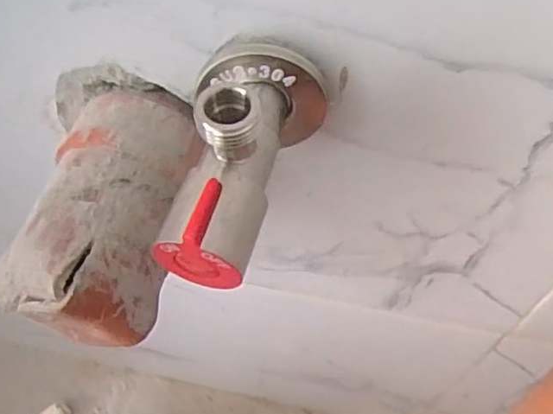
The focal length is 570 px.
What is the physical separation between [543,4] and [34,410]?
0.618 m

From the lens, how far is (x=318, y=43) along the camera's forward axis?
19.1 cm

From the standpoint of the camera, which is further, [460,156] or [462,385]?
[462,385]

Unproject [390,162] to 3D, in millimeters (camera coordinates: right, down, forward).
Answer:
(47, -18, 236)

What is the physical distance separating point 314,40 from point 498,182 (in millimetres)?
98

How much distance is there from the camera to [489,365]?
39.9cm

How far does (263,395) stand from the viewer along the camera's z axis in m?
0.594

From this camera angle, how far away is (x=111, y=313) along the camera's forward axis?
19.9 cm

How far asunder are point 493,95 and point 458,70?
16 mm

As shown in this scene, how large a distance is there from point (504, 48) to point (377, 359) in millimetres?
323

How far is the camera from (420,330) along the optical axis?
14.90 inches

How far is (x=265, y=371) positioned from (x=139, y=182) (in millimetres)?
377

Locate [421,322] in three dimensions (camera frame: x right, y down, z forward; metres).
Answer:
(0.094, 0.075, 0.367)

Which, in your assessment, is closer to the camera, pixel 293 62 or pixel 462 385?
pixel 293 62

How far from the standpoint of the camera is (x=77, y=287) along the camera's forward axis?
0.190 meters

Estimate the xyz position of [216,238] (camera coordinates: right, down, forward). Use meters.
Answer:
(-0.017, 0.009, 0.162)

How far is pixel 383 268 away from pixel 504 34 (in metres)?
0.159

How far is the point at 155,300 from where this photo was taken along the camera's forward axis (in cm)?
21.8

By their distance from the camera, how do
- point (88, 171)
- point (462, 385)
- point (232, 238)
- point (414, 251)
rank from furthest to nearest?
point (462, 385) > point (414, 251) > point (88, 171) > point (232, 238)

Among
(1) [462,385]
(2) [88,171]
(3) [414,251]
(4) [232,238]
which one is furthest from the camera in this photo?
(1) [462,385]

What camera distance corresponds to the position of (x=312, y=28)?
189 mm

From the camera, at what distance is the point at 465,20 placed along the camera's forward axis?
0.601ft

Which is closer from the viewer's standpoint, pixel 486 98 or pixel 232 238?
pixel 232 238
